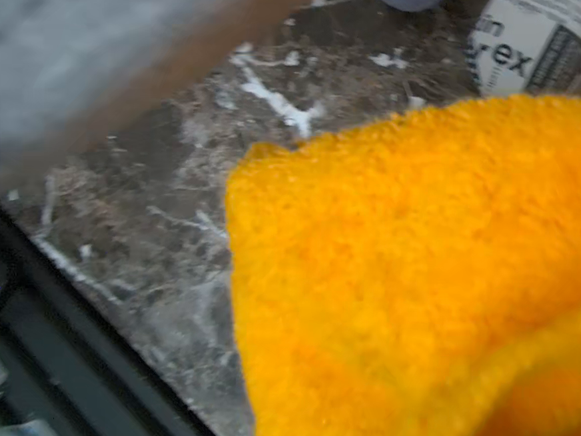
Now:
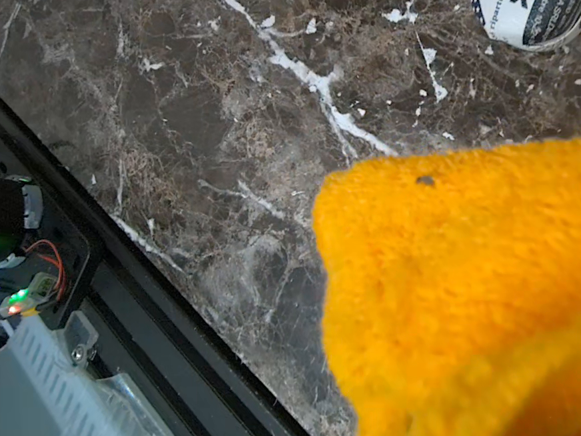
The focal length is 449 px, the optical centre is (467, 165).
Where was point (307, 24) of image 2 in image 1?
[287, 56]
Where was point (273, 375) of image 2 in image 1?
[227, 423]
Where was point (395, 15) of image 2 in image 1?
[383, 59]
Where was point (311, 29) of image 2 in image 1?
[292, 61]
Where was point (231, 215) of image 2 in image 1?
[186, 247]
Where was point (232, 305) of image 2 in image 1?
[183, 346]
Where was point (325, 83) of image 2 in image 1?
[304, 117]
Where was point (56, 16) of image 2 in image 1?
out of view
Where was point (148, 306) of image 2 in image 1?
[75, 343]
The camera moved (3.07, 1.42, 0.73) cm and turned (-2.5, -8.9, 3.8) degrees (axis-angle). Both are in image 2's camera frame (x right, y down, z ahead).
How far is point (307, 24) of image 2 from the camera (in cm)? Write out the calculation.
Match in image 1: (287, 56)
Lens distortion: small, but non-square pixels can throw off triangulation
Estimated depth ≈ 29.6 cm
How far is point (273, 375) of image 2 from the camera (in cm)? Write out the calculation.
Match in image 1: (227, 423)
Lens distortion: small, but non-square pixels can throw off triangulation
Estimated depth ≈ 26.6 cm
